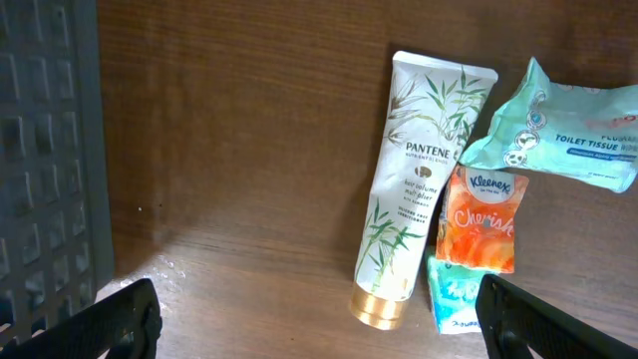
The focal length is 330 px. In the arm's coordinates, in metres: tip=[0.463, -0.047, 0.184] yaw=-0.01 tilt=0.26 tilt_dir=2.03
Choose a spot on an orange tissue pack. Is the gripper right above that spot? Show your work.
Orange tissue pack: at (483, 195)
Spot straight below the gripper: (345, 171)
Offset right in the picture ≈ 0.104 m
Offset up in the picture ≈ -0.008 m
Picture right, in the arm's axes = (cos(yaw), sin(yaw)) = (cos(-0.01), sin(-0.01)) = (1.000, -0.010)
Picture up, in the arm's axes = (-sin(yaw), cos(yaw)) = (0.010, 1.000)
Move = offset right × picture right + offset up × picture up = 0.104 × (1.000, -0.010) + (-0.008) × (0.010, 1.000) = (0.104, -0.009) m
Target = tip + move = (0.463, -0.047) + (0.104, -0.009) = (0.567, -0.056) m
Length of the move = √(0.104² + (-0.009)²) = 0.104 m
Lined up (within 0.02 m)? 0.104 ≥ 0.02, so no
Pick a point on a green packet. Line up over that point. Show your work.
Green packet: at (563, 129)
Spot straight below the gripper: (345, 171)
Offset right in the picture ≈ 0.144 m
Offset up in the picture ≈ 0.042 m
Picture right, in the arm's axes = (cos(yaw), sin(yaw)) = (cos(-0.01), sin(-0.01)) = (1.000, -0.010)
Picture up, in the arm's axes = (-sin(yaw), cos(yaw)) = (0.010, 1.000)
Move = offset right × picture right + offset up × picture up = 0.144 × (1.000, -0.010) + 0.042 × (0.010, 1.000) = (0.144, 0.041) m
Target = tip + move = (0.463, -0.047) + (0.144, 0.041) = (0.607, -0.006) m
Length of the move = √(0.144² + 0.041²) = 0.150 m
Already lined up (within 0.02 m)? 0.150 ≥ 0.02, so no
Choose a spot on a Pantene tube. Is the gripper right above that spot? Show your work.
Pantene tube: at (440, 90)
Spot straight below the gripper: (345, 171)
Offset right in the picture ≈ 0.067 m
Offset up in the picture ≈ 0.067 m
Picture right, in the arm's axes = (cos(yaw), sin(yaw)) = (cos(-0.01), sin(-0.01)) = (1.000, -0.010)
Picture up, in the arm's axes = (-sin(yaw), cos(yaw)) = (0.010, 1.000)
Move = offset right × picture right + offset up × picture up = 0.067 × (1.000, -0.010) + 0.067 × (0.010, 1.000) = (0.068, 0.066) m
Target = tip + move = (0.463, -0.047) + (0.068, 0.066) = (0.531, 0.019) m
Length of the move = √(0.068² + 0.066²) = 0.095 m
Lined up (within 0.02 m)? 0.095 ≥ 0.02, so no
